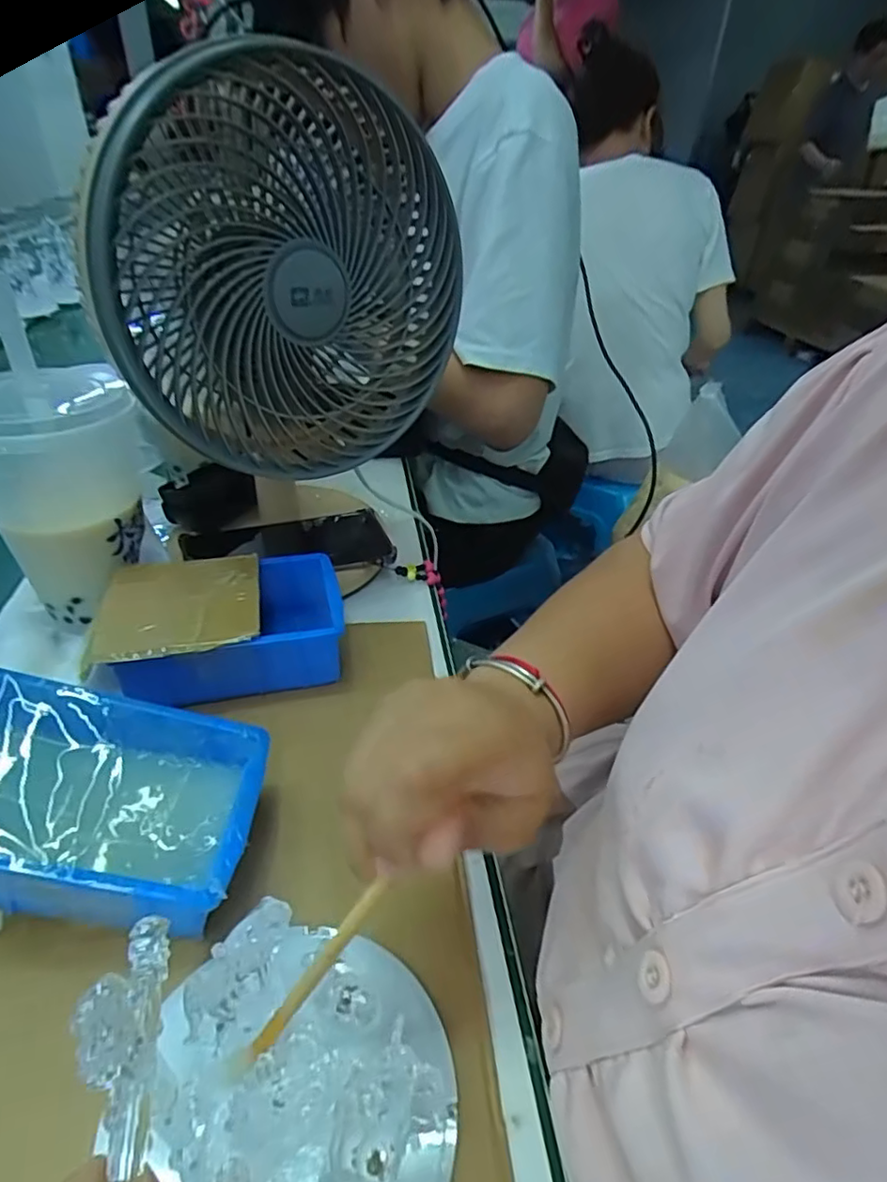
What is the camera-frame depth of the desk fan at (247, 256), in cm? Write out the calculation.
Opposite edges: (269, 36), (269, 477)
Physical size parallel to the image plane ≈ 27.3 cm
Size in pixels = 477 − 36 = 441 px
Focal length ≈ 610 px
Distance = focal length × physical size / size in pixels = 610 × 27.3 / 441 = 37.8 cm
